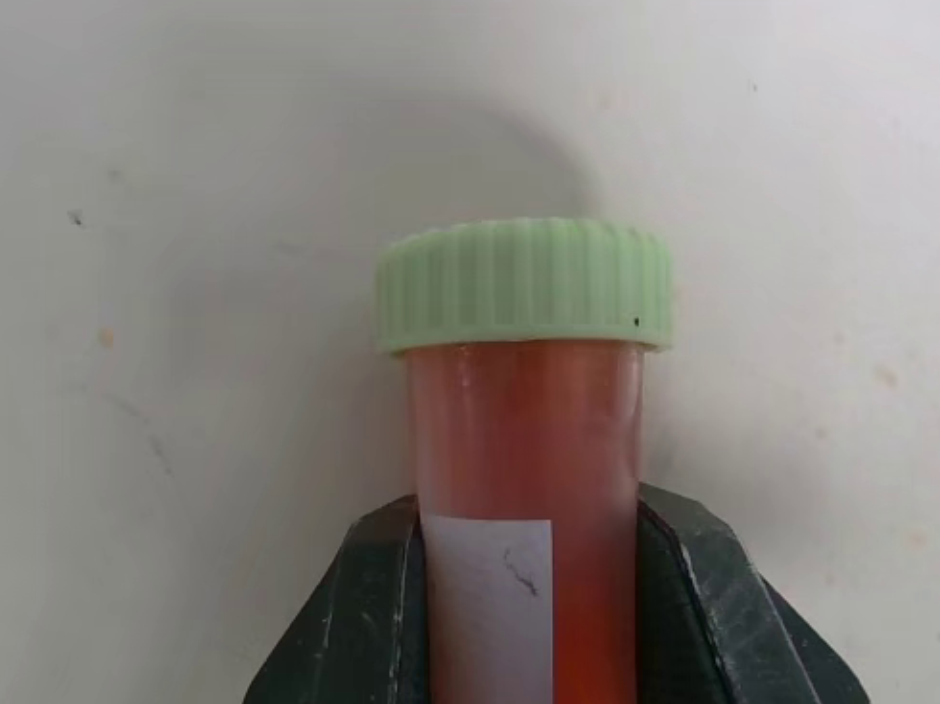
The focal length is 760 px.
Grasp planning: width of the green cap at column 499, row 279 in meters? 0.012 m.
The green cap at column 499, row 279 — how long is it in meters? 0.031 m.
